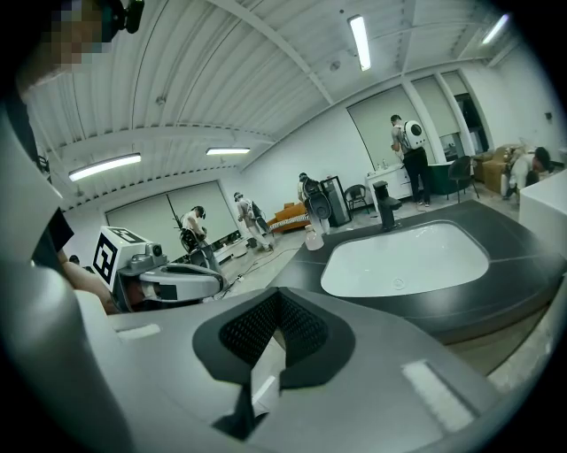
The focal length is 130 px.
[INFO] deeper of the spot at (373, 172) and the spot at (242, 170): spot at (242, 170)
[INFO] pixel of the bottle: (314, 238)
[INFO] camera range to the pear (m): No pear in view
